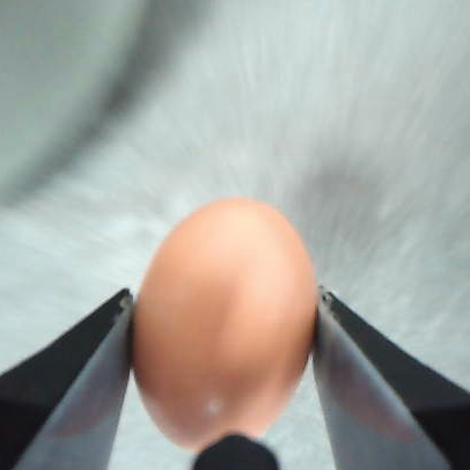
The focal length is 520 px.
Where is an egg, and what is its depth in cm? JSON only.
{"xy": [226, 306], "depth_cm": 10.7}
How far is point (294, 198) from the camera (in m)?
0.202
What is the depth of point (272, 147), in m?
0.205
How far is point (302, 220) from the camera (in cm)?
20.2
